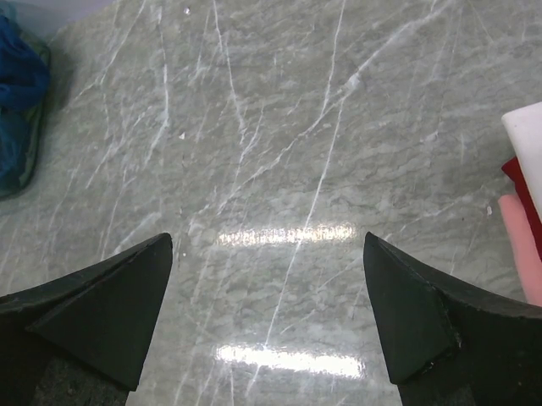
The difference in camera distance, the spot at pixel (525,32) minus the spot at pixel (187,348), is -91 mm.
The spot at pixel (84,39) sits 598 mm from the camera.
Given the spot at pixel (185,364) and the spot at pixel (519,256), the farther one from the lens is the spot at pixel (185,364).
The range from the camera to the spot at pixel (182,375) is 384 mm.
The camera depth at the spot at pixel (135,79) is 515 mm.
